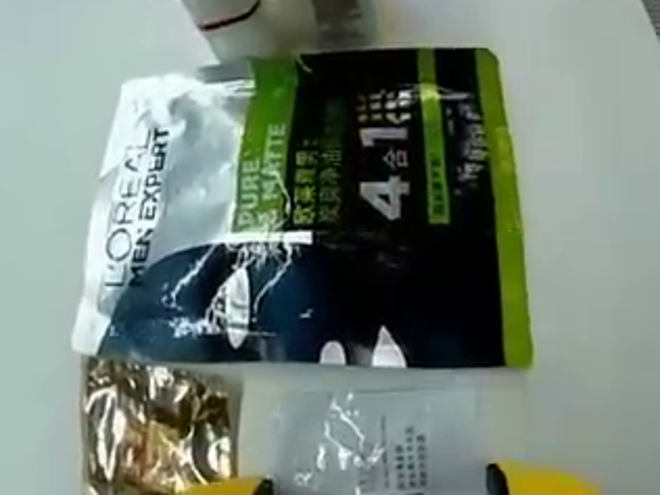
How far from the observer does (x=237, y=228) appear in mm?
147

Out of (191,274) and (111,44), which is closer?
(191,274)

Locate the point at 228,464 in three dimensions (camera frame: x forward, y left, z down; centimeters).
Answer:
(12.6, 3.3, 6.9)

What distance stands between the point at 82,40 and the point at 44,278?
5.53 inches

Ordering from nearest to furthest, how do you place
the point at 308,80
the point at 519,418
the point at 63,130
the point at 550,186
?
the point at 519,418 < the point at 550,186 < the point at 308,80 < the point at 63,130

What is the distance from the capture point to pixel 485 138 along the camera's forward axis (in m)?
0.145

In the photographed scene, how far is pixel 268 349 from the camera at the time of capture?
0.439ft

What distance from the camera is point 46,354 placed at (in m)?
0.149

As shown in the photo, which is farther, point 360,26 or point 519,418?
point 360,26

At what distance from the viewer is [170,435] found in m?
0.132

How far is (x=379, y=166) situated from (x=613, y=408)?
11.2 cm

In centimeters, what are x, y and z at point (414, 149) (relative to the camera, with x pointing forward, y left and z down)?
(14.6, -2.8, -3.4)

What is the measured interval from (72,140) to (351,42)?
0.135 m

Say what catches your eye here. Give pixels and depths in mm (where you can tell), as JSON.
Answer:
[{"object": "gold foil sachet", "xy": [157, 437], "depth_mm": 132}, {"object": "small clear sachet", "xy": [387, 479]}]

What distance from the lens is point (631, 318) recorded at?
0.396 ft

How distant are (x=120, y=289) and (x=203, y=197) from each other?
0.151 ft

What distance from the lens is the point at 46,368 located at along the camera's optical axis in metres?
0.147

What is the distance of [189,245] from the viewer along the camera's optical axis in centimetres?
14.8
